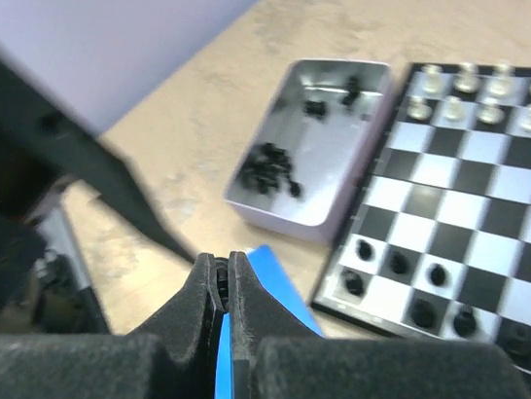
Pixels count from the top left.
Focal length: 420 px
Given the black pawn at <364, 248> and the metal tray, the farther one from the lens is the metal tray.
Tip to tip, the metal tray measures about 0.200 meters.
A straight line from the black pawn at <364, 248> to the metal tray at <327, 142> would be 0.143 meters long.
